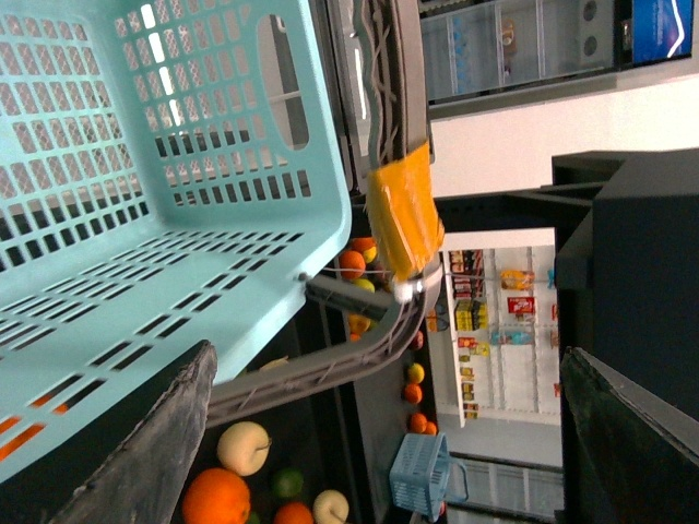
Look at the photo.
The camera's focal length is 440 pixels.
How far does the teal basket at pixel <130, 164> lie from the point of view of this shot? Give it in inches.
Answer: ~15.9 inches.
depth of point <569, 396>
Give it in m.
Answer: ~0.099 metres.
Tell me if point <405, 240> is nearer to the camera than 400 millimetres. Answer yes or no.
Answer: Yes.
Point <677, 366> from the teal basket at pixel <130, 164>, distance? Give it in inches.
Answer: ~20.4 inches.
